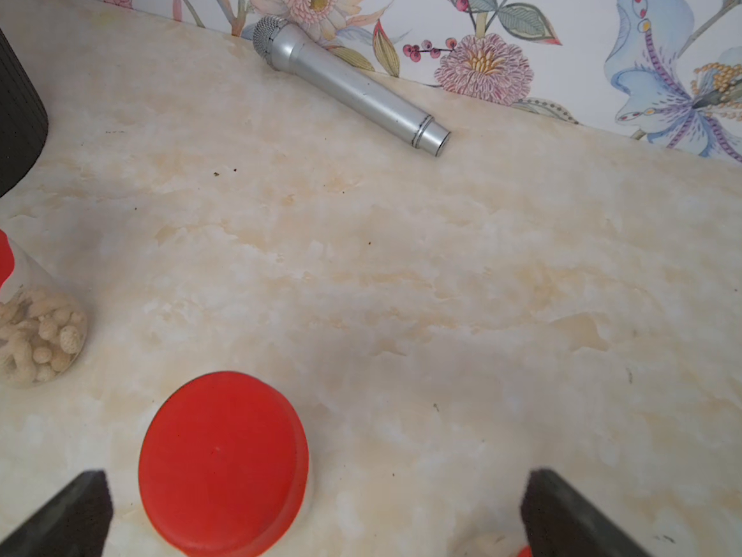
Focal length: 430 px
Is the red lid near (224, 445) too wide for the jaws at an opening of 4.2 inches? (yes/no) No
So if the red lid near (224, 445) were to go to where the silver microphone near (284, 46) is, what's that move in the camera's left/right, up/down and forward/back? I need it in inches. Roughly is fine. right 0, up 11, forward 10
